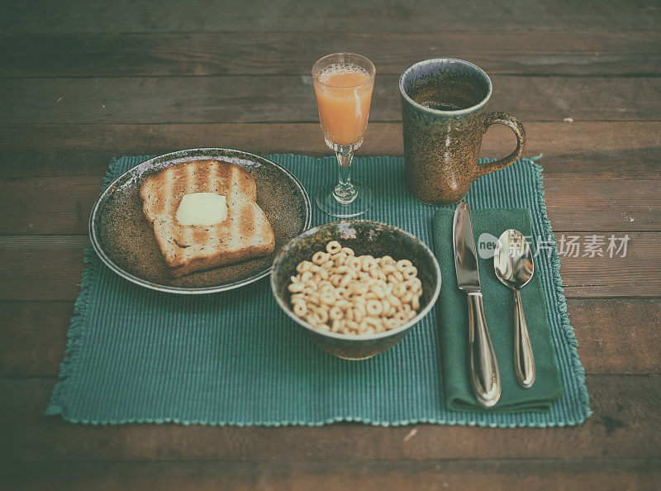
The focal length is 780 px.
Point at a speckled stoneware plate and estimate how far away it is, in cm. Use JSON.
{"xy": [140, 240], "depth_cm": 75.4}
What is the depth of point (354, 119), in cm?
76.0
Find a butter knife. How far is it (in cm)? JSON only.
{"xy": [475, 306], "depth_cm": 69.8}
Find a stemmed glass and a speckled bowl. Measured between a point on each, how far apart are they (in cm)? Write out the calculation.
Stemmed glass: at (344, 126), depth ~ 76.5 cm
Speckled bowl: at (360, 245), depth ~ 70.5 cm
Difference in the image plane ~ 11.8 cm
Depth difference = 76.5 - 70.5 = 6.0 cm
Distance = sqrt(difference in the image plane**2 + depth difference**2) = sqrt(11.8**2 + 6.0**2) = 13.2 cm
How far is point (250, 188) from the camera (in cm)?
79.3
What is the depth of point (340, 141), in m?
0.787
